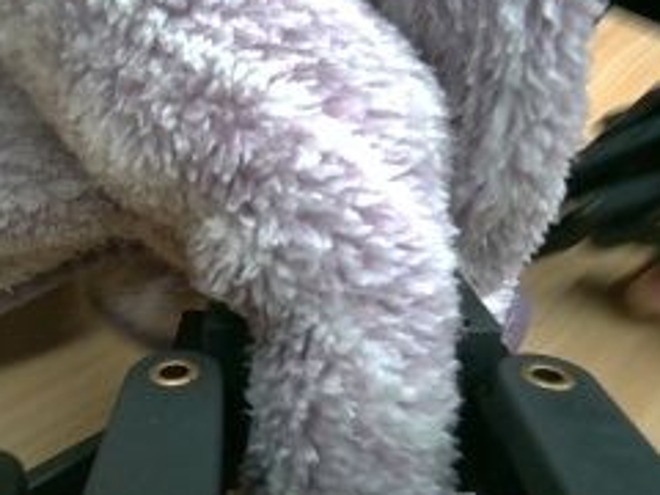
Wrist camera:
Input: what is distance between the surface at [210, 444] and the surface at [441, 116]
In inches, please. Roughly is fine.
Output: 2 in
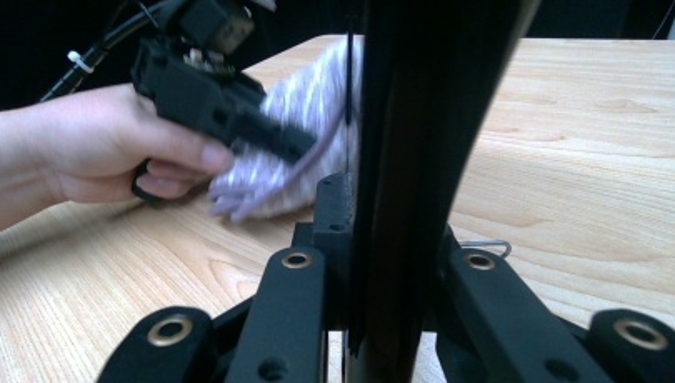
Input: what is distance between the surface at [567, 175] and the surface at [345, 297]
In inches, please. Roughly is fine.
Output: 8 in
